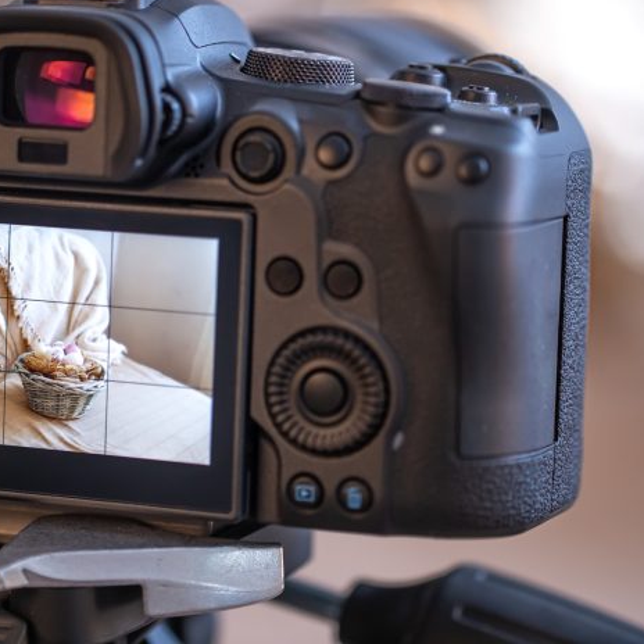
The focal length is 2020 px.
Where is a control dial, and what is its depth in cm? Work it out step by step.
Pixel: (326, 392)
Endpoints: (300, 333), (353, 450)
Span in pixels = √((353 - 300)² + (450 - 333)²) = 128 px
True span ≈ 2.4 cm
Distance from the camera = focal length × true span / span in pixels = 2020 × 2.4 / 128 = 37.9 cm
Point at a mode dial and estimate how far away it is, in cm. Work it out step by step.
Pixel: (299, 67)
Endpoints: (244, 61), (354, 72)
Span in pixels = √((354 - 244)² + (72 - 61)²) = 111 px
True span ≈ 2.1 cm
Distance from the camera = focal length × true span / span in pixels = 2020 × 2.1 / 111 = 38.2 cm
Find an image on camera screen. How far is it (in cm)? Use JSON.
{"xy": [60, 339], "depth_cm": 39.1}
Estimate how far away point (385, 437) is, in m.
0.377
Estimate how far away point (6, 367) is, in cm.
39.8
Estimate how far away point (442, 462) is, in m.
0.379
